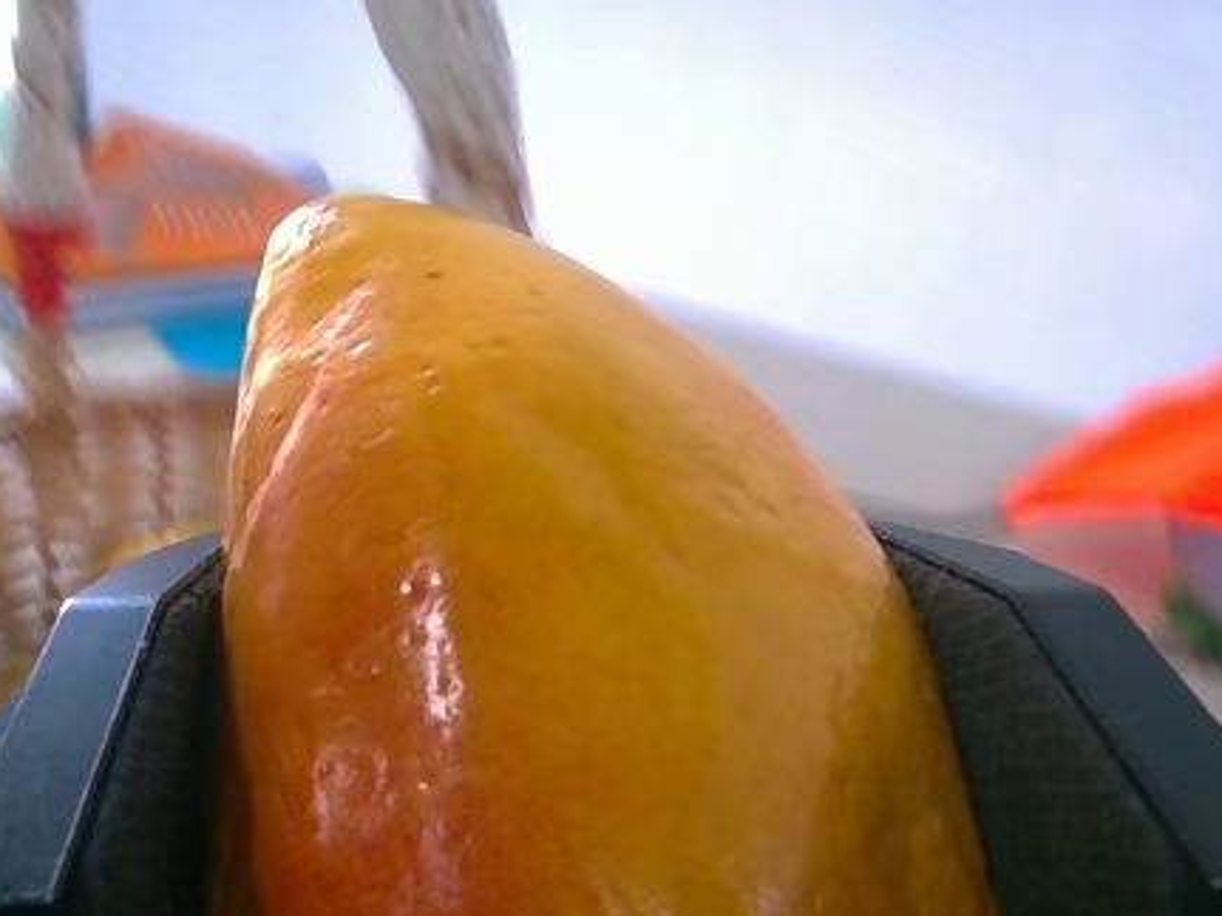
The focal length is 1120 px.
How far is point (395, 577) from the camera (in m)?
0.069
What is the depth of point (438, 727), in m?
0.064
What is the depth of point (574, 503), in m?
0.072
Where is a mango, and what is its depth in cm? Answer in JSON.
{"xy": [605, 906], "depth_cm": 6.0}
